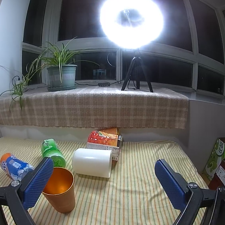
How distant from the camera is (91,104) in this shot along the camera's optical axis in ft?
1.411

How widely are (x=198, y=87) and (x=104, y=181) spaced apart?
1.558 m

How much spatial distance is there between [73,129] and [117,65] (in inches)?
34.82

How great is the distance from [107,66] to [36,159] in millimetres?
1069

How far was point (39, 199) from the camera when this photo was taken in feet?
0.617

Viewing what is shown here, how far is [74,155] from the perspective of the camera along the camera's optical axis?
28.0 cm

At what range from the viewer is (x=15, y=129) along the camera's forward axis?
0.458m

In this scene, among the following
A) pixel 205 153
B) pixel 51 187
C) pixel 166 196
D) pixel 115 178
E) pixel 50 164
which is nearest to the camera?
pixel 50 164

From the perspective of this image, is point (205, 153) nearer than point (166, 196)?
No

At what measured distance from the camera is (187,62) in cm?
115.1

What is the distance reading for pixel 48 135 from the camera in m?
0.469

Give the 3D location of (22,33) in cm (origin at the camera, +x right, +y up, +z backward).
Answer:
(-63.5, 60.3, -57.3)

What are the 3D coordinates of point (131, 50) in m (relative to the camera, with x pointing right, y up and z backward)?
(0.199, 0.616, -1.103)

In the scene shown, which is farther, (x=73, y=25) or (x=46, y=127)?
(x=73, y=25)

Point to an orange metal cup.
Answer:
(61, 192)

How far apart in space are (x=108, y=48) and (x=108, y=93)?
0.869m

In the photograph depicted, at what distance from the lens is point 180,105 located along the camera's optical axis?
43.5 centimetres

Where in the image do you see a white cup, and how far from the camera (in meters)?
[92, 163], 0.266 meters

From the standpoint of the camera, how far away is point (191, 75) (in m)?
1.216
